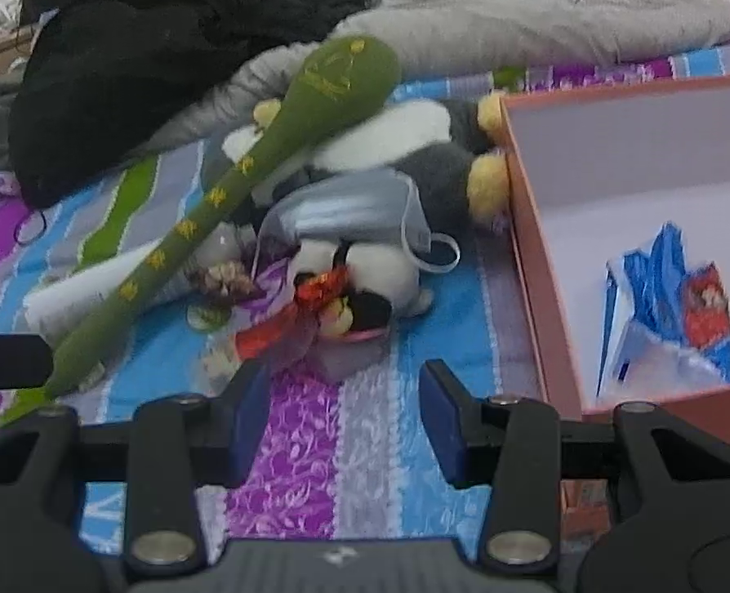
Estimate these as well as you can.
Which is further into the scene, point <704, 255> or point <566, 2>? point <566, 2>
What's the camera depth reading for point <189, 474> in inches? 2.9
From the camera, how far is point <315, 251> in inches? 19.0
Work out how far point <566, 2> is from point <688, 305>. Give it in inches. 20.8
